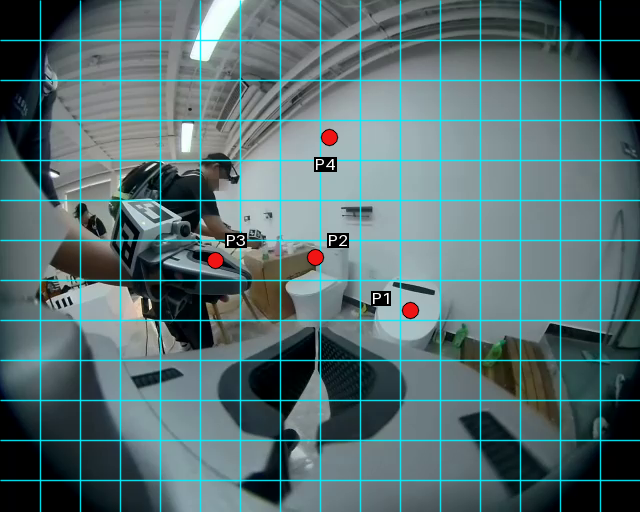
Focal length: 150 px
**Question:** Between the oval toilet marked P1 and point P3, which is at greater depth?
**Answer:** the oval toilet marked P1

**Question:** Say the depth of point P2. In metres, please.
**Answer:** 1.61 meters

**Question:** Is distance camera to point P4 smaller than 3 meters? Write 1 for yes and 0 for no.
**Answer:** 1

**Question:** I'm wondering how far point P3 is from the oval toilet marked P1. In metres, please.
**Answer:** 0.99 meters

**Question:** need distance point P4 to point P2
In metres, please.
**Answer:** 1.35 meters

